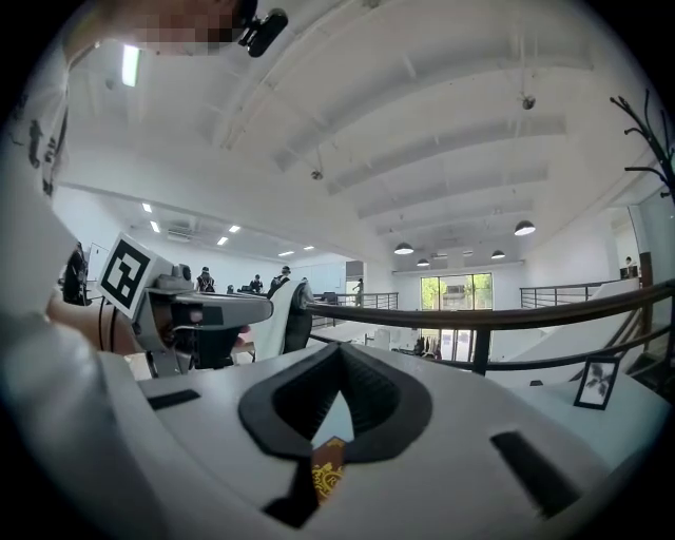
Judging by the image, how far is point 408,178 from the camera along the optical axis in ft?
11.19

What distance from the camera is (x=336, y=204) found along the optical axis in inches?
173.59

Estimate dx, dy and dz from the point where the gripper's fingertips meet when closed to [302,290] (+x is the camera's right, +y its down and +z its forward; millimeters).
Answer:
(-209, 97, 775)

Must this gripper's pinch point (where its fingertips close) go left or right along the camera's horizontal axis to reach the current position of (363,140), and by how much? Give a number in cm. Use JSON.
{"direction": "right", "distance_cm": 44.1}

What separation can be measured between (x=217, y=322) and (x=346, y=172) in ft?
13.00

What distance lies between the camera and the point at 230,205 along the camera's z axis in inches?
91.25

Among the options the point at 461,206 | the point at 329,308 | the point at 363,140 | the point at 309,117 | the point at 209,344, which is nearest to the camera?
the point at 209,344

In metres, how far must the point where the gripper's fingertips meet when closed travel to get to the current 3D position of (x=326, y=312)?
0.94

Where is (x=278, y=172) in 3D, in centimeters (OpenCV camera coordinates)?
(-132.4, -199.1, 303.8)

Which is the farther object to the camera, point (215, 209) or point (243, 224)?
point (243, 224)

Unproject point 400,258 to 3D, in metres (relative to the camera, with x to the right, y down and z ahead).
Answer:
(2.590, -0.231, 6.590)

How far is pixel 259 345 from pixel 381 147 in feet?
11.66

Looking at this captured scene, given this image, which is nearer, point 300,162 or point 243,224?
point 243,224

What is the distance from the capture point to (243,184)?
8.100ft

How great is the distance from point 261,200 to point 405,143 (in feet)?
9.85

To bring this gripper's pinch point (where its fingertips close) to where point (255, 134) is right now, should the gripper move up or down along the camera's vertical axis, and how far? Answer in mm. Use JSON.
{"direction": "up", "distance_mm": 2349}

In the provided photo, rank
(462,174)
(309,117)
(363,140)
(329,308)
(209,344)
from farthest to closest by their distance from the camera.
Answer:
1. (462,174)
2. (363,140)
3. (309,117)
4. (329,308)
5. (209,344)

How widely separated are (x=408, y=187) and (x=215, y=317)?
14.931 ft

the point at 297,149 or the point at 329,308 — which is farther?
the point at 297,149

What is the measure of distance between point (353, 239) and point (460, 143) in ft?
11.99

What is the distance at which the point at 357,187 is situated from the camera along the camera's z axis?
389.7 centimetres

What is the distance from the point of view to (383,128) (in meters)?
2.21

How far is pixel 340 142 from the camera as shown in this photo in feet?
8.41

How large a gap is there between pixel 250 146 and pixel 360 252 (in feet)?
13.28

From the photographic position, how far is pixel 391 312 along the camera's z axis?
0.76 meters

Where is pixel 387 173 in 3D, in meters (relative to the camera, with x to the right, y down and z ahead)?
(1.101, -2.108, 3.314)

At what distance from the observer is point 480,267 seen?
484.0 cm
